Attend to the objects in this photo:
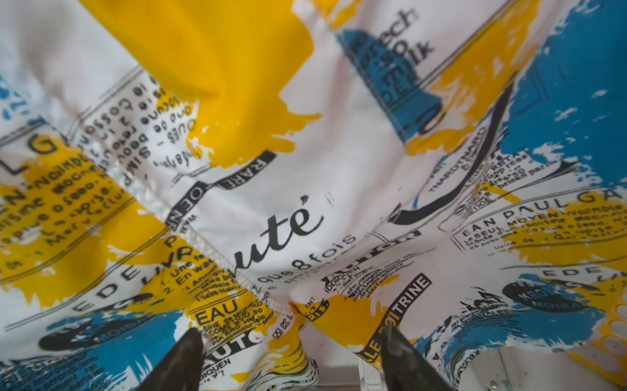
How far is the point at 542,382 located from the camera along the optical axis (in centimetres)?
31.0

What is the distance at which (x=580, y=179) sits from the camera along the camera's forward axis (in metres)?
0.116

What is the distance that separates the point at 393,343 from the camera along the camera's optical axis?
8.7 centimetres

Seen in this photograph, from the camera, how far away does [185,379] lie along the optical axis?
0.237 ft

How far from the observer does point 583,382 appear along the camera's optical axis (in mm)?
304

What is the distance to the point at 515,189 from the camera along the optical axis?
0.124 m

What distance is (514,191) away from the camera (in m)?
0.125

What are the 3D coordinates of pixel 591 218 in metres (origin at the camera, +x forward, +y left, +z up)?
(0.127, -0.121, -0.010)

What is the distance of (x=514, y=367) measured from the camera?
12.67 inches

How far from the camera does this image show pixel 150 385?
61mm
